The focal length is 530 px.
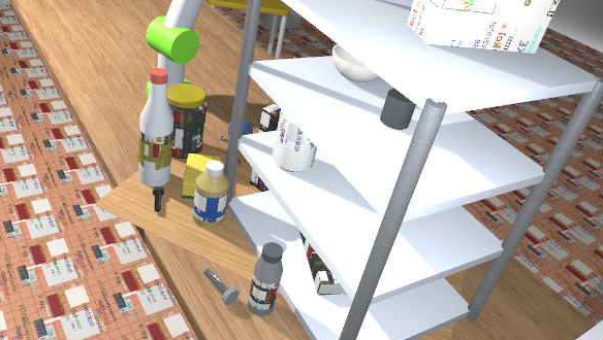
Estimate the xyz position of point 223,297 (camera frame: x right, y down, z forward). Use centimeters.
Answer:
(-11.9, 19.4, 80.9)

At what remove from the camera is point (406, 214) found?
0.599 m

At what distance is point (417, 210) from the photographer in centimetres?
60.6

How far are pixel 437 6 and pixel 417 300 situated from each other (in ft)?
1.620

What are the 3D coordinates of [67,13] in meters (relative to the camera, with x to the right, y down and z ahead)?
(-0.713, -0.476, 1.577)

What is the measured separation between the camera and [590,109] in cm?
65.9

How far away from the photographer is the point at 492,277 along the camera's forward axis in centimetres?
83.7

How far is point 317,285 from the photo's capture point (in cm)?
85.6

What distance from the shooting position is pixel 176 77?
123.3cm

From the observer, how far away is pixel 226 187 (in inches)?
36.10

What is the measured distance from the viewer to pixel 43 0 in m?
1.624

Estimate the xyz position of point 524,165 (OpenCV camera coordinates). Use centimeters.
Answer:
(30.7, -0.7, 73.2)

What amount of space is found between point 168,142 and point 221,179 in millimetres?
142

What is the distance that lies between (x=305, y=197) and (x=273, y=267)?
0.394ft

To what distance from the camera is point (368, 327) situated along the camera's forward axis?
82.2 cm

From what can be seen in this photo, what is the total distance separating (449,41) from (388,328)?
0.446 meters
